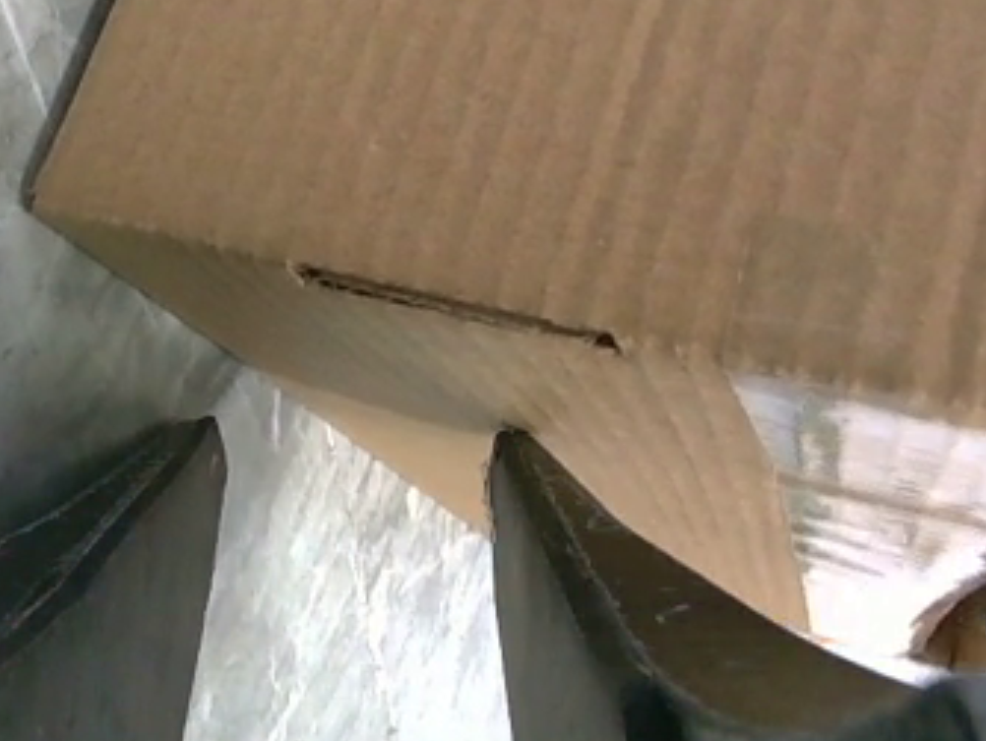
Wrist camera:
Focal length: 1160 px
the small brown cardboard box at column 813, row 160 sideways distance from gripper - right by 4.0 cm
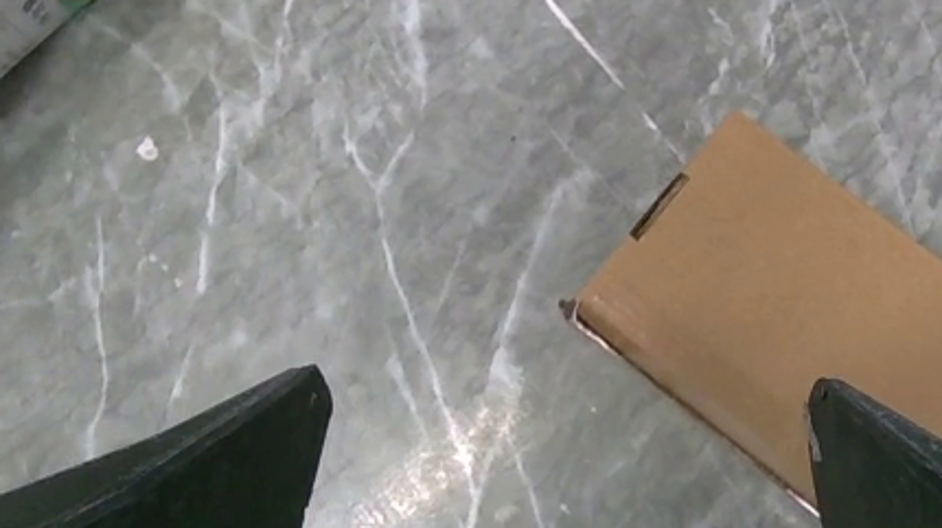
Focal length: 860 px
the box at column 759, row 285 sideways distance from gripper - right by 6.0 cm
